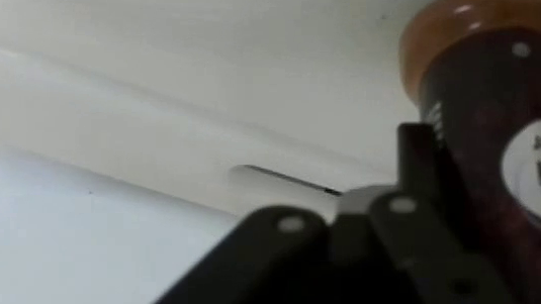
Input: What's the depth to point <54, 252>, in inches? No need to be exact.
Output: 12 inches
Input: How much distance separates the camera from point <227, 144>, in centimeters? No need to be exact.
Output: 25 centimeters
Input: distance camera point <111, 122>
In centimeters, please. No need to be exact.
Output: 25 centimeters
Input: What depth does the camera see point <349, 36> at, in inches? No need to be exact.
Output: 8 inches
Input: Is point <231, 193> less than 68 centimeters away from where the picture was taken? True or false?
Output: true
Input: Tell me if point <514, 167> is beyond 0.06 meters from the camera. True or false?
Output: true
